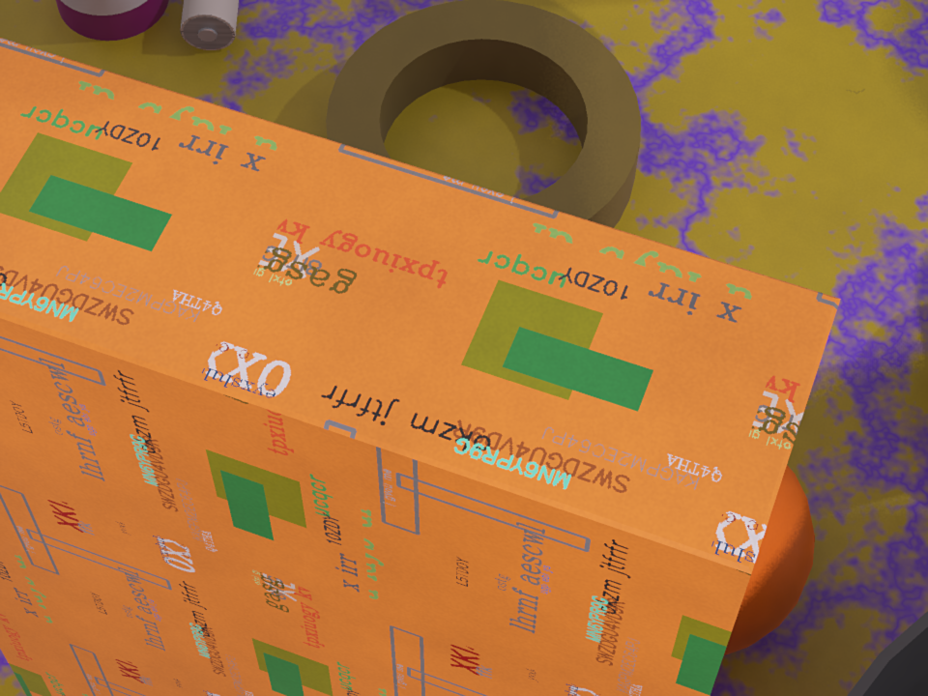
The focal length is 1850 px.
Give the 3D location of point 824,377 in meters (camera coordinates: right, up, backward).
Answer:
(0.126, -0.010, -0.646)

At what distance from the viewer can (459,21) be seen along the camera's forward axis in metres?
0.696

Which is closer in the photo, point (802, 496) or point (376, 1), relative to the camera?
point (802, 496)

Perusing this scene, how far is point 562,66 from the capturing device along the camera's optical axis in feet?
2.250

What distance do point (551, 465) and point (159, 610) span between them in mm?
154

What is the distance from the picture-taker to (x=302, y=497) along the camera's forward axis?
0.352 metres

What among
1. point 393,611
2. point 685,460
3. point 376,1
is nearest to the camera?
point 685,460

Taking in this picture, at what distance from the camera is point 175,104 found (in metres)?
0.359

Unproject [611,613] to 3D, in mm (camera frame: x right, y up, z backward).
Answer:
(27, -49, -344)

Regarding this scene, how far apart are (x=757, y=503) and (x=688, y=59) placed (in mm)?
428

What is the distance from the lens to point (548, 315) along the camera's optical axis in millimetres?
334

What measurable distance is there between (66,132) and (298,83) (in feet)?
1.187

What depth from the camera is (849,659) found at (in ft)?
1.942

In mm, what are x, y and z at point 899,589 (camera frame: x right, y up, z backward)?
(143, -79, -605)

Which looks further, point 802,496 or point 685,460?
point 802,496

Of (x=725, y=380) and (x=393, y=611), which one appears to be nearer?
(x=725, y=380)

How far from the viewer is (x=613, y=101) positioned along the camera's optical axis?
2.222ft

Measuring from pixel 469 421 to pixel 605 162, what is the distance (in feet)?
1.157

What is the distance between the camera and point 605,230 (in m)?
0.344

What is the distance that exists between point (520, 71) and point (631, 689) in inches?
14.79

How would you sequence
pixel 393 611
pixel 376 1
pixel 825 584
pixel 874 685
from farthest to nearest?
pixel 376 1 > pixel 825 584 > pixel 874 685 > pixel 393 611

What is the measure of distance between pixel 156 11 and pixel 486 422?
0.442 meters

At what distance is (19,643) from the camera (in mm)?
506
